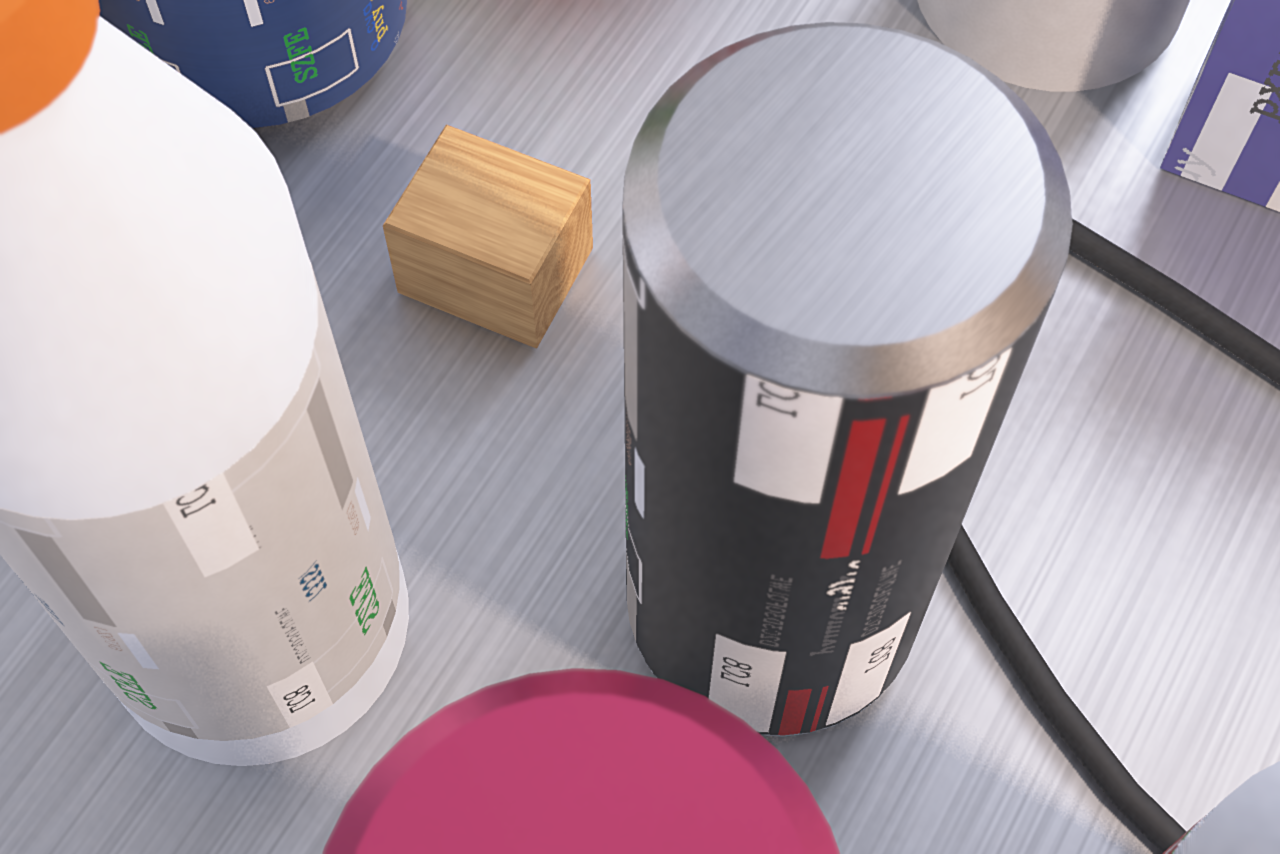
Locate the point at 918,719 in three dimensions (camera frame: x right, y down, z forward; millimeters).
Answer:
(50, 52, 314)

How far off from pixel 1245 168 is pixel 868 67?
17.3 cm

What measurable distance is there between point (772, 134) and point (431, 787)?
8.6 centimetres

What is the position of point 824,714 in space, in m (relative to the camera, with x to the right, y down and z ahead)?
(0.031, 0.049, 0.301)

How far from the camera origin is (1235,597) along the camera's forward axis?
325 millimetres

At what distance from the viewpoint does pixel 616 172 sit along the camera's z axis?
36.8 centimetres

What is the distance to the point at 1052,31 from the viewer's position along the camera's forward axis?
0.36 metres

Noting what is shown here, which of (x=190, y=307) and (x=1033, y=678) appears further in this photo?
(x=1033, y=678)

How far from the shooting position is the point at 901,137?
8.18 inches

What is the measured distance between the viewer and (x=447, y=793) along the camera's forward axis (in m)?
0.17

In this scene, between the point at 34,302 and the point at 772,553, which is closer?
the point at 34,302

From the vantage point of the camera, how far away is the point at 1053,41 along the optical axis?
1.196 ft

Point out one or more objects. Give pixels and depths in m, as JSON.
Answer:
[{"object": "can", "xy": [820, 353], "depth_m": 0.195}]

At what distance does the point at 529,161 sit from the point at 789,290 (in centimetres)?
15.0

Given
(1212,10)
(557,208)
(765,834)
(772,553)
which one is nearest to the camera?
(765,834)

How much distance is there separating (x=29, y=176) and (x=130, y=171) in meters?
0.01

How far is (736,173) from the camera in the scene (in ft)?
0.67

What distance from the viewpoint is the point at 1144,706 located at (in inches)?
12.42
